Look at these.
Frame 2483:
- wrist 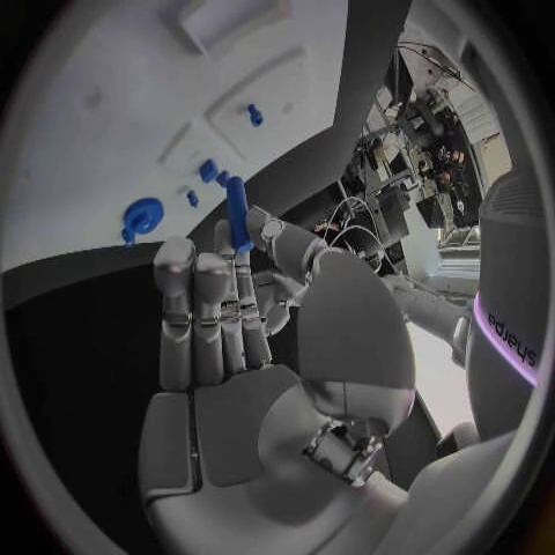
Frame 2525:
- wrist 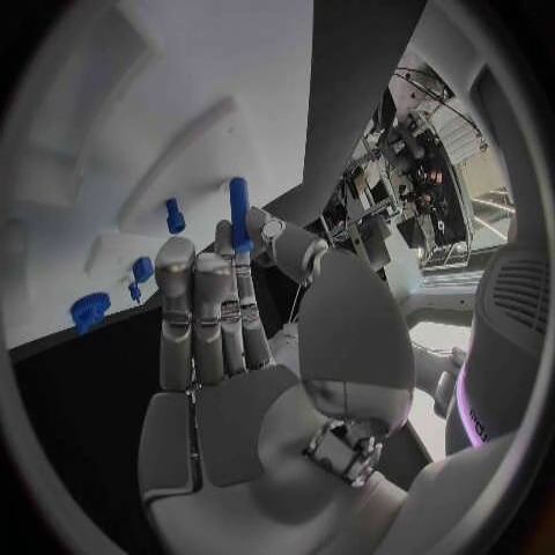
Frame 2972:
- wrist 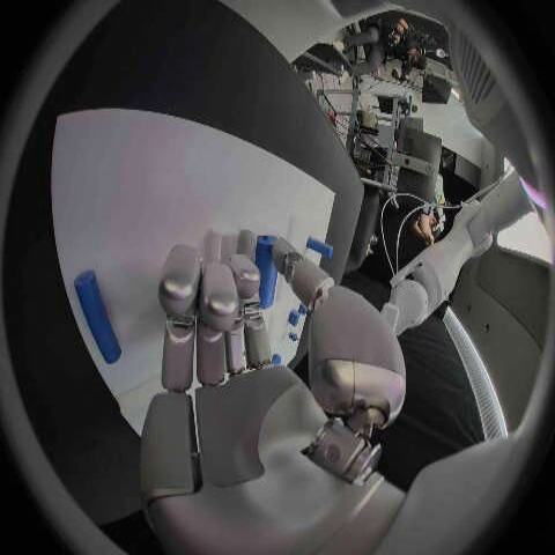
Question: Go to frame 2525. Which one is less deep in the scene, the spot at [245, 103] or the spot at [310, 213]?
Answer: The spot at [245, 103].

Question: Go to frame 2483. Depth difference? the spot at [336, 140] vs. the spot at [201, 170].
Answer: ~11.1 cm.

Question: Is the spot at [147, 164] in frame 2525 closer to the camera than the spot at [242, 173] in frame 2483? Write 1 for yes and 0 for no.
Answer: 1

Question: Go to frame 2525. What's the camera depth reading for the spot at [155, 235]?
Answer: ~12.4 cm.

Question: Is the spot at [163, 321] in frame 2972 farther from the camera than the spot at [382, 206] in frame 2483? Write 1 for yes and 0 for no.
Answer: 0

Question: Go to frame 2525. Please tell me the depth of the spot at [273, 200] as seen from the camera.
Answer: ~23.4 cm.

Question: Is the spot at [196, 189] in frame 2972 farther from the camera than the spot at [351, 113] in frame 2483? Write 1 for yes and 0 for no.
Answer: 0

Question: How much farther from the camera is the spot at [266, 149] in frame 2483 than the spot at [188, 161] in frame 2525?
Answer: 14.0 cm.

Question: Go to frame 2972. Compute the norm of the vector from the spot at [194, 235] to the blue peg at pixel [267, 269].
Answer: ~7.2 cm.

